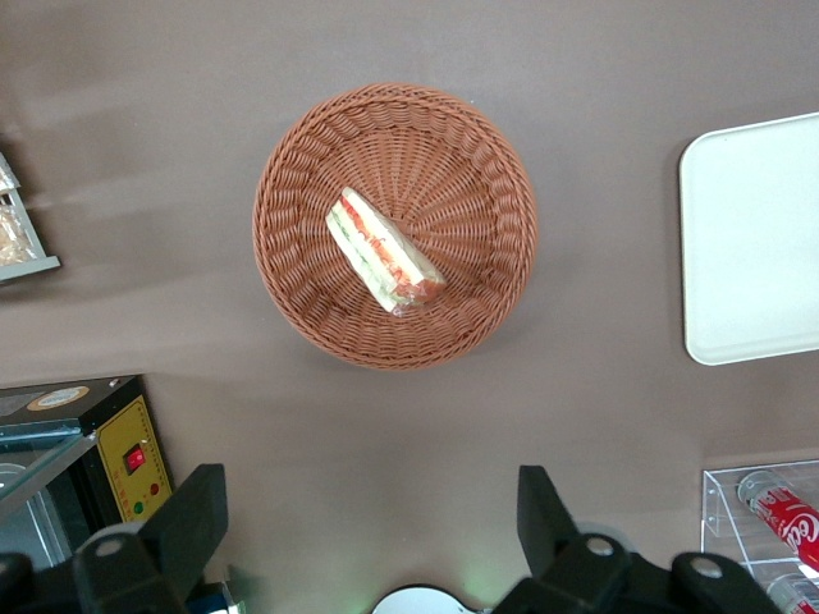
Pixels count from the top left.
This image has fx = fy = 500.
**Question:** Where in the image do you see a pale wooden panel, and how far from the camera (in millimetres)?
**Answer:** I'd need a view that shows the pale wooden panel, and this one doesn't.

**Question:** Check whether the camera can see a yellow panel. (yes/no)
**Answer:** yes

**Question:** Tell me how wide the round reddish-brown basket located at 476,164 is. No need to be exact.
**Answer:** About 291 mm, judging by the image.

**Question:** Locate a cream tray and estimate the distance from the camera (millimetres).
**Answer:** 754,244, 552 mm

